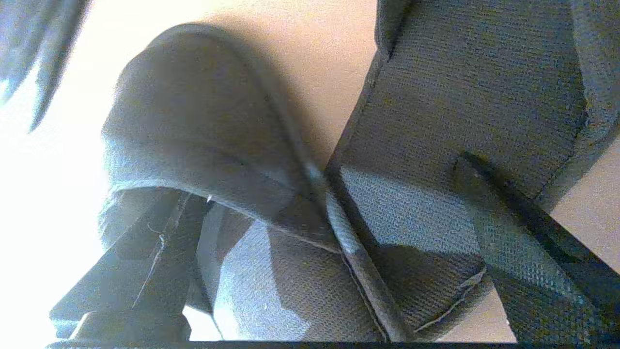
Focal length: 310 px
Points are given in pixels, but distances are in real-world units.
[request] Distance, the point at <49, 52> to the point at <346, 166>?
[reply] They're about 0.277m apart.
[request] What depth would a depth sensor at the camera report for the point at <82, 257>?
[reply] 0.315m.
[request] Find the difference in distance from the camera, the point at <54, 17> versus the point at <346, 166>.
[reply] Just about 0.126m.
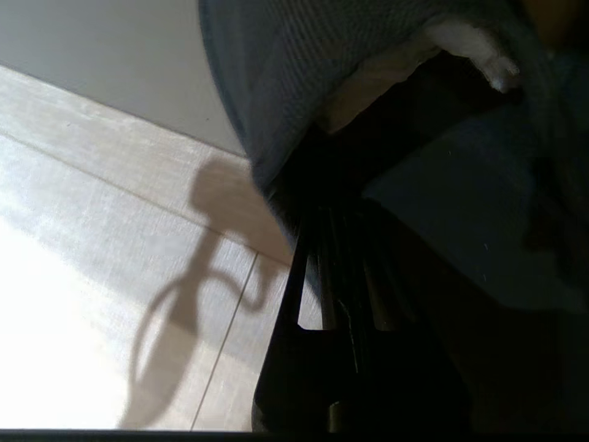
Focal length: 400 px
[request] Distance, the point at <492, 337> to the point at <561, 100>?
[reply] They're about 0.112m apart.
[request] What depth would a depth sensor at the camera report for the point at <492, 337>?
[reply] 0.189m.
